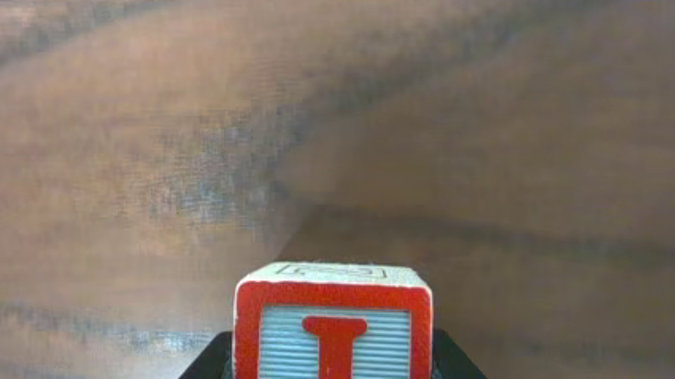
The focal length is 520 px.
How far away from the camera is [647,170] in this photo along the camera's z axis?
106 millimetres

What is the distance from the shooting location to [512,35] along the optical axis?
0.361 ft

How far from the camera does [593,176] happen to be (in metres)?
0.11

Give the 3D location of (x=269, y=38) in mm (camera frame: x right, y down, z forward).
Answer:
(-15, -34, 114)

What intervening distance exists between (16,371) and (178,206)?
52 mm

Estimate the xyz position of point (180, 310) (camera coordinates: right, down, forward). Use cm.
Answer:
(-3.4, 2.6, 11.1)

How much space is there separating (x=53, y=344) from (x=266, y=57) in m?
0.08

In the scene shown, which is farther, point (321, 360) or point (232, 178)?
point (232, 178)

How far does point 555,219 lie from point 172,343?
85 millimetres

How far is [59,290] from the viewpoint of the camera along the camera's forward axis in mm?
114

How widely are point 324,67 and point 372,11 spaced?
0.02 meters

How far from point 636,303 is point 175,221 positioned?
97mm

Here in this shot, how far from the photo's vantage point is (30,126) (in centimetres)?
11.6

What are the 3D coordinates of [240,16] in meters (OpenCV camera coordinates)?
(-0.022, -0.039, 0.114)

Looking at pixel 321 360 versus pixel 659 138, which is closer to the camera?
pixel 321 360

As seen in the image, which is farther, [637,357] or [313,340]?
[637,357]

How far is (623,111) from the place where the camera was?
0.11 metres

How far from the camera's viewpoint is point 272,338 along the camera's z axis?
0.08 m

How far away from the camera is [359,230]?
11.0cm

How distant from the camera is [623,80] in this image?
0.11 meters

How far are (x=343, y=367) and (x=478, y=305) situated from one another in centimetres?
4.3
